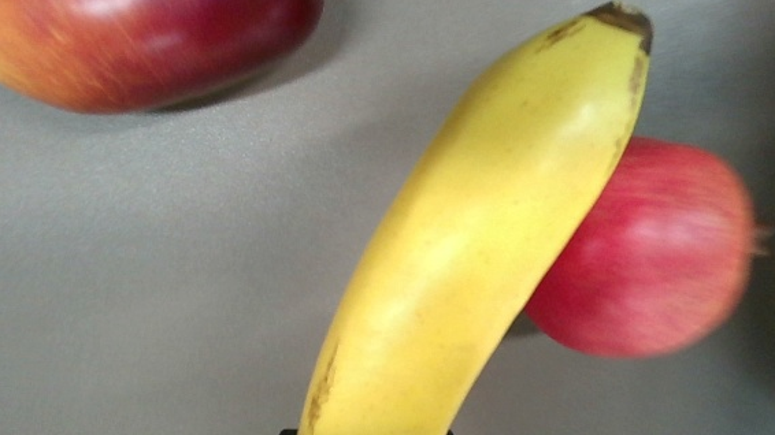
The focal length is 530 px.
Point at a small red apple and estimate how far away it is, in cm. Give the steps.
Location: (649, 274)
Opposite edges: (599, 355), (724, 160)
Apparent span = sqrt((724 - 599)^2 + (355 - 160)^2) = 232 px
Actual span ≈ 7.1 cm
Distance = focal length * actual span / apparent span = 530 * 7.1 / 232 = 16.2 cm
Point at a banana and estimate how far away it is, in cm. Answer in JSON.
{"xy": [519, 162], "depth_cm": 10.0}
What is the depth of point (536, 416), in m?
0.25
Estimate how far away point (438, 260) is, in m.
0.10
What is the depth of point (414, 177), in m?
0.11
